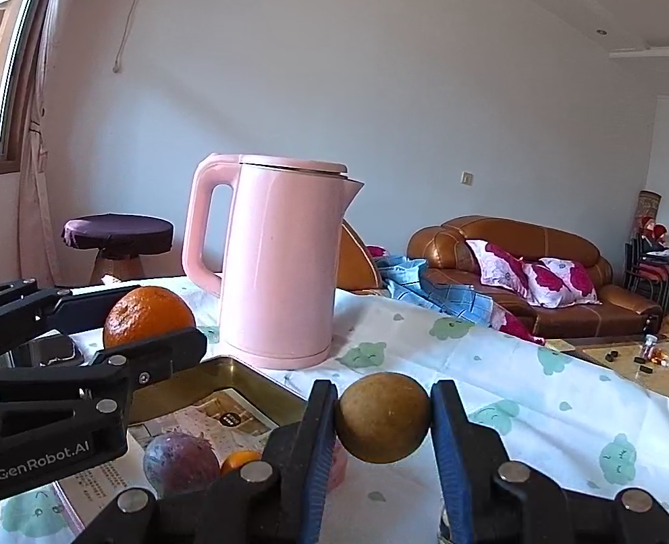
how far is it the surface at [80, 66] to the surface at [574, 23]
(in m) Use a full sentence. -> The direct distance between the surface at [80, 66] and the surface at [574, 23] works out to 3.939 meters.
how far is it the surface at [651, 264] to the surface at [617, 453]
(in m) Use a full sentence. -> The direct distance between the surface at [651, 264] and the surface at [617, 453] works out to 3.850 meters.
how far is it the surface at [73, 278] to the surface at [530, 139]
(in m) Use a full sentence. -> The direct distance between the surface at [73, 278] and the surface at [530, 139] works out to 3.503 meters.
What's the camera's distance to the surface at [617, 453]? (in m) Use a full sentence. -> The z-distance from the camera to the surface at [617, 453] is 0.317 meters.
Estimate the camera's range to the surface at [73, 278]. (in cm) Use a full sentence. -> The distance from the camera to the surface at [73, 278] is 218.5 centimeters.
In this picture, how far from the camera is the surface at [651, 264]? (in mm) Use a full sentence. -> The surface at [651, 264] sits 3072 millimeters from the camera.
